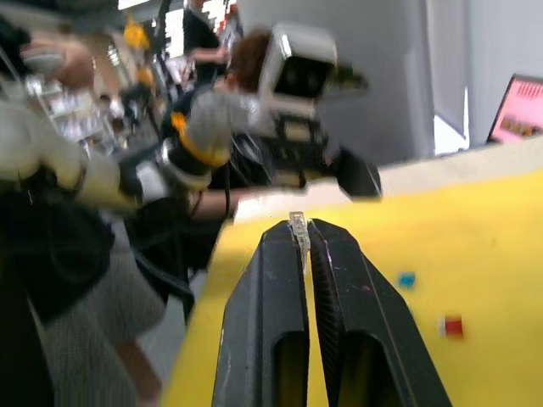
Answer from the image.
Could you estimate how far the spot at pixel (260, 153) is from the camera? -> ~24.9 cm
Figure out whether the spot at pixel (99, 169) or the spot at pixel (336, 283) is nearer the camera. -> the spot at pixel (336, 283)
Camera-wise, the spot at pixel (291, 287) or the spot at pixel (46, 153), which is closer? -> the spot at pixel (291, 287)
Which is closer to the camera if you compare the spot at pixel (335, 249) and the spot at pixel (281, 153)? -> the spot at pixel (335, 249)
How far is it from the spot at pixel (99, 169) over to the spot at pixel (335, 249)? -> ~32.8 cm
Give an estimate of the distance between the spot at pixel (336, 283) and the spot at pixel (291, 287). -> ~0.9 cm
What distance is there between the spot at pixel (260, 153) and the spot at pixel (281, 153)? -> ~1.7 cm
